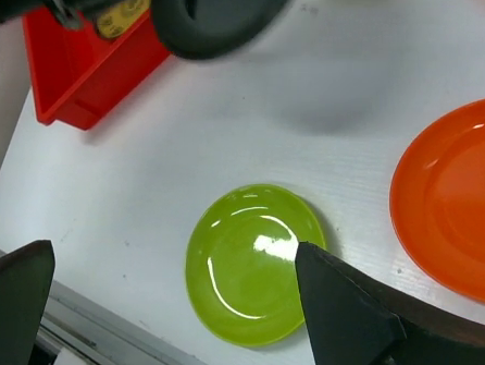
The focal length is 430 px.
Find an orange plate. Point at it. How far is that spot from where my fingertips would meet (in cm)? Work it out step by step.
Where the fingertips would meet: at (172, 251), depth: about 14.9 cm
Orange plate: at (458, 193), depth: about 31.9 cm
Ahead = object depth - fingertip depth = 31.9 - 14.9 = 17.0 cm
Right of the fingertips: about 20.9 cm
Down from the fingertips: about -2.1 cm
Straight-line distance = sqrt(ahead^2 + right^2 + down^2) = sqrt(17.0^2 + 20.9^2 + (-2.1)^2) = 27.0 cm
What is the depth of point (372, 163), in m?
0.37
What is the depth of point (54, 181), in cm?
66.7
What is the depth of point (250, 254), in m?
0.41
